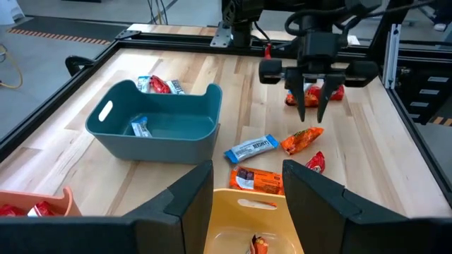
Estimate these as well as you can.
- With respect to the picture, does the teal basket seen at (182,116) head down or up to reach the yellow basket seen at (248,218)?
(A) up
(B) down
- (B)
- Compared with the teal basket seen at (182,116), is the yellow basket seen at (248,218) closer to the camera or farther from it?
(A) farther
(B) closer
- (B)
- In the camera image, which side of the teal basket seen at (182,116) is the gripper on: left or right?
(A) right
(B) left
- (A)
